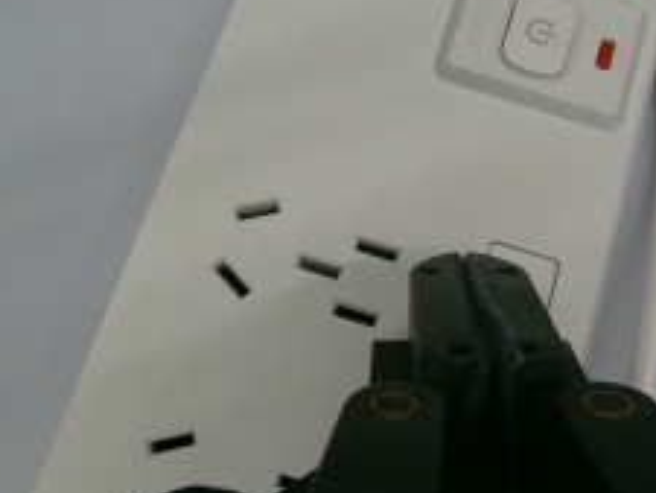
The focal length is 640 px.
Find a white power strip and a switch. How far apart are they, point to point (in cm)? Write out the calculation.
White power strip: at (421, 103), depth ~ 12.2 cm
Switch: at (540, 30), depth ~ 12.3 cm
Gap in the image plane ~ 2.8 cm
Depth gap = 12.3 - 12.2 = 0.1 cm
Total distance = sqrt(gap in the image plane**2 + depth gap**2) = sqrt(2.8**2 + 0.1**2) = 2.8 cm
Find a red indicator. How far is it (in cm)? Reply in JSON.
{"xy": [607, 51], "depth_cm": 12.4}
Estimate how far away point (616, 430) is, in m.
0.07
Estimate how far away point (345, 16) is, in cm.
12.5
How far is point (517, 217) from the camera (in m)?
0.12
